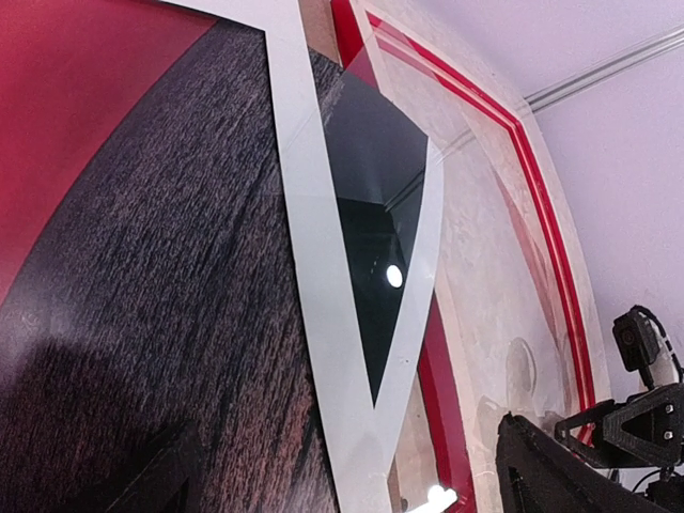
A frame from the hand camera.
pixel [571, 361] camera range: 38.4 centimetres
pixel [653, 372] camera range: 24.8 centimetres
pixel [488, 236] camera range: 28.9 centimetres
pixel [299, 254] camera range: 14.3 centimetres
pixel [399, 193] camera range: 20.2 centimetres
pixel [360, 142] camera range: 19.3 centimetres
